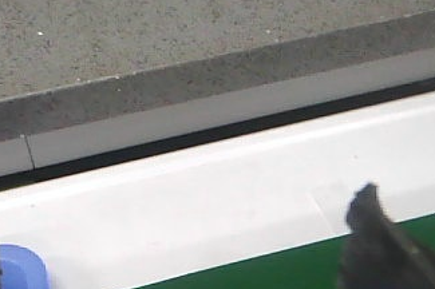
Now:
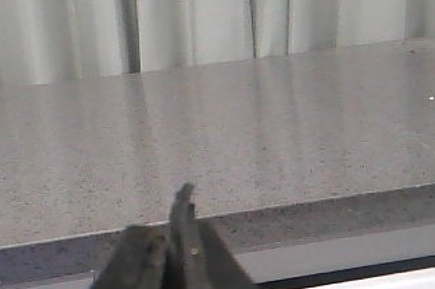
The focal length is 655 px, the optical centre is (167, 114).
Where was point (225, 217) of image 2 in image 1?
[180, 67]
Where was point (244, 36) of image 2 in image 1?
out of view
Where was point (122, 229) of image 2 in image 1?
[54, 90]
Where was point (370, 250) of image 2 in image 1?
[342, 86]
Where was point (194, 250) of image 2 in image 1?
on the gripper
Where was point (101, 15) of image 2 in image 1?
out of view
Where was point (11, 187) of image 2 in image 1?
out of view
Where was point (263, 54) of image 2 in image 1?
out of view
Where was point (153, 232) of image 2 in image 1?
on the gripper
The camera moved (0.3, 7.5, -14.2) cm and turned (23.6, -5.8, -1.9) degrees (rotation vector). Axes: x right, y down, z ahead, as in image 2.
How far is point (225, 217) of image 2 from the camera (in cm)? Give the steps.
Same point in image 1: (180, 67)
Lens distortion: small
Without the rotation = (180, 67) rotated by (-23.6, 5.8, 1.9) degrees = (247, 348)
Shift in y = 348 - 217 = 131 px
Pixels from centre = 348 - 114 = 234 px
Depth = (focal length * move down - pixels from centre * move ahead) / shift = (655 * 7.5 - 234 * (-14.2)) / 131 = (4912.5 - (-3322.8)) / 131 = 8235.3 / 131 = 62.9 cm
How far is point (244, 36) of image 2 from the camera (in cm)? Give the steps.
Same point in image 1: out of view, so can't triangulate
Estimated depth ~ 122.8 cm
